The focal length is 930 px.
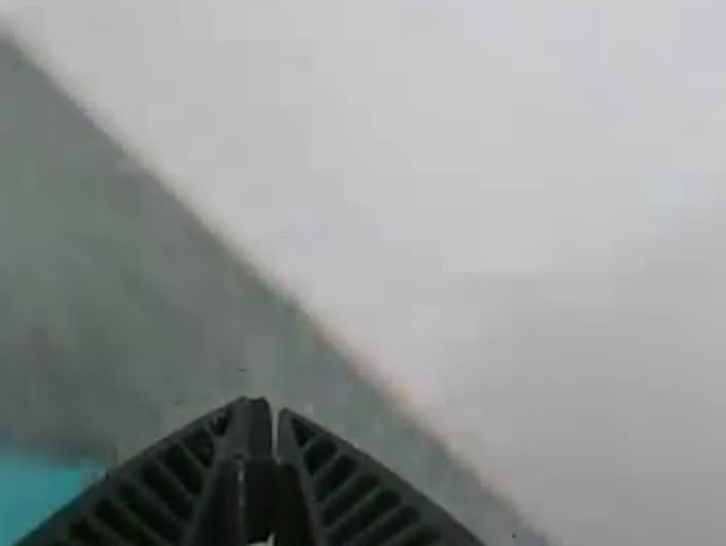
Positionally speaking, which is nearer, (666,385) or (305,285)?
(666,385)

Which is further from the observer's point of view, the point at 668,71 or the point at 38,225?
the point at 38,225

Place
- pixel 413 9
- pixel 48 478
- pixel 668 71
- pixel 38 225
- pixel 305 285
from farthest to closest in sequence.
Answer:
pixel 305 285 > pixel 38 225 > pixel 413 9 > pixel 668 71 > pixel 48 478

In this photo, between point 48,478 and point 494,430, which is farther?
point 494,430

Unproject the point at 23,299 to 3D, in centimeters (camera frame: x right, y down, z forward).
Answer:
(-18.8, 1.5, 51.2)

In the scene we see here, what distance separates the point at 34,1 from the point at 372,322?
316 mm

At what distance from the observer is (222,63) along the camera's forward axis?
1.862ft

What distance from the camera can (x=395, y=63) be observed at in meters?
0.505

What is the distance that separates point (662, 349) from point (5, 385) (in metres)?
0.344

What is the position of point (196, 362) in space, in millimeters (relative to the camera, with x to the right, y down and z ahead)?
(-95, 51, 527)

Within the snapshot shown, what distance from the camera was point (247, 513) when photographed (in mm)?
124

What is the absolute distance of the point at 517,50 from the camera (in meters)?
0.464

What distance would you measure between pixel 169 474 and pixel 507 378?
0.470 meters

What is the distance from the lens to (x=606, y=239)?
1.605 feet

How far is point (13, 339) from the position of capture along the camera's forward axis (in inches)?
19.39

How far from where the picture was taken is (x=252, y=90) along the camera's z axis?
1.854 ft

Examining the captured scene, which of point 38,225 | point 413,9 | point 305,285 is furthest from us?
point 305,285

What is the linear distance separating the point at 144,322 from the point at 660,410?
0.294 metres

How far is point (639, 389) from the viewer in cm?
52.3

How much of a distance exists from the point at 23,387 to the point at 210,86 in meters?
0.219

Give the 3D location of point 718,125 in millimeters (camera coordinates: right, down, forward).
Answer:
(161, -67, 430)

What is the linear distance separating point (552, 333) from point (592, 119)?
0.435 feet

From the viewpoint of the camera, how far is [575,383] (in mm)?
544
